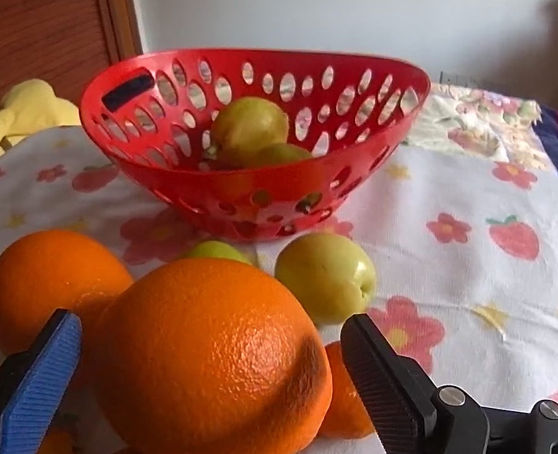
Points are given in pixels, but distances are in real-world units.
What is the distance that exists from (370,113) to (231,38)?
198.8cm

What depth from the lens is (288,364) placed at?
109 mm

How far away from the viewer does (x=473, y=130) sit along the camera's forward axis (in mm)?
996

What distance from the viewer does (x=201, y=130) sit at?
1.111ft

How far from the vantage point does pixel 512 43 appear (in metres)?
1.579

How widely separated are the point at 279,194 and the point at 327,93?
6.93 inches

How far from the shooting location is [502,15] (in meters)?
1.508

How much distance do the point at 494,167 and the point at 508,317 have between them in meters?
0.189

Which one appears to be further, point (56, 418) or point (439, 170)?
point (439, 170)

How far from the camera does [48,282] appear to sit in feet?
0.454

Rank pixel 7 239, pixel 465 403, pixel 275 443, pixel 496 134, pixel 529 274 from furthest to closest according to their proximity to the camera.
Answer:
1. pixel 496 134
2. pixel 7 239
3. pixel 529 274
4. pixel 275 443
5. pixel 465 403

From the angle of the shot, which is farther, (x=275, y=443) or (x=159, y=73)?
(x=159, y=73)

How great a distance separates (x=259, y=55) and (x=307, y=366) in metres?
0.314

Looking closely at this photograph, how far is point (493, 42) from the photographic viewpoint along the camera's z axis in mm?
1615

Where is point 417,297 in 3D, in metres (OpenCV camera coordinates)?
(0.087, 0.043, 0.224)

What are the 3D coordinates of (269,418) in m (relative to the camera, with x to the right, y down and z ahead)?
(-0.001, 0.055, 0.101)

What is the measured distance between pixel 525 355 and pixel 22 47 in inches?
44.68

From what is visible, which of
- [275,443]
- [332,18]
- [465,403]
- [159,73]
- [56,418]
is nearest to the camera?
[465,403]

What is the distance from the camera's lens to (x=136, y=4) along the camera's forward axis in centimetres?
194.4

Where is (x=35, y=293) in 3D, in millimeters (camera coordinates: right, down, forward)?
(-100, 29, 135)

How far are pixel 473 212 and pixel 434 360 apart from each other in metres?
0.146

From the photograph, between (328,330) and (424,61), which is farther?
(424,61)

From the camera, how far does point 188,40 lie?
2.056 meters
